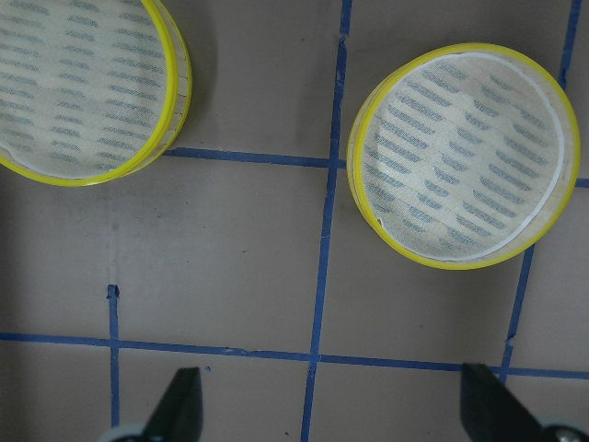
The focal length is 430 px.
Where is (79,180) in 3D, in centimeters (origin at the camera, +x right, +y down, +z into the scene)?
(-21.6, -4.0, 42.7)

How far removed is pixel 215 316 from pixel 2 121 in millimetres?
311

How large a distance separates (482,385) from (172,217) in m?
0.417

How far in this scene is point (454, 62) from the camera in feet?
1.401

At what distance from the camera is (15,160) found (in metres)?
0.432

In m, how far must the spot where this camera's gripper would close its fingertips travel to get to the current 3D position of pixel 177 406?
0.061

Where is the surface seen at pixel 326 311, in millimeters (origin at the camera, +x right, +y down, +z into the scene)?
(36, 109, 517)

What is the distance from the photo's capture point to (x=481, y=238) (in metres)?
0.469

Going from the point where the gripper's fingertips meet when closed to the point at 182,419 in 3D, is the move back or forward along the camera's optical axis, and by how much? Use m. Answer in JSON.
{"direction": "back", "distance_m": 0.037}

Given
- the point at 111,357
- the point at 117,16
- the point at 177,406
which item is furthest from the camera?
the point at 111,357

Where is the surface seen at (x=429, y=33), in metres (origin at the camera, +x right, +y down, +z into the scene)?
(0.139, -0.196, 0.448)

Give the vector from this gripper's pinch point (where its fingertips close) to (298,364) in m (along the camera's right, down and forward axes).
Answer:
(-0.009, 0.120, 0.371)

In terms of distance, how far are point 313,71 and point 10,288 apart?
437 mm

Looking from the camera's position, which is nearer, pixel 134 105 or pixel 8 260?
pixel 134 105

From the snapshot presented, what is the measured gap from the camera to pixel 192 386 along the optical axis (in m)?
0.135

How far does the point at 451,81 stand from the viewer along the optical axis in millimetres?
434

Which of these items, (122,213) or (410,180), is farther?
(122,213)

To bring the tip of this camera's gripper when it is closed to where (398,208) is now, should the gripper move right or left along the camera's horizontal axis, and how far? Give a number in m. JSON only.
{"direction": "right", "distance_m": 0.098}

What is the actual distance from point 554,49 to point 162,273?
1.639ft

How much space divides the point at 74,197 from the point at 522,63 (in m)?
0.488

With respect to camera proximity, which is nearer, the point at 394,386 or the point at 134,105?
the point at 134,105

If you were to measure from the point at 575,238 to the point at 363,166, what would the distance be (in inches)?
10.63

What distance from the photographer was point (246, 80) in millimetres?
458

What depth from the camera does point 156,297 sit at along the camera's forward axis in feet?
1.684

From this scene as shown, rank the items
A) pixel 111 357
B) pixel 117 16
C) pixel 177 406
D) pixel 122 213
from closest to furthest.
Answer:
pixel 177 406 → pixel 117 16 → pixel 122 213 → pixel 111 357

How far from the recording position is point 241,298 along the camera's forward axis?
51.3 cm

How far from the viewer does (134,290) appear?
1.677 ft
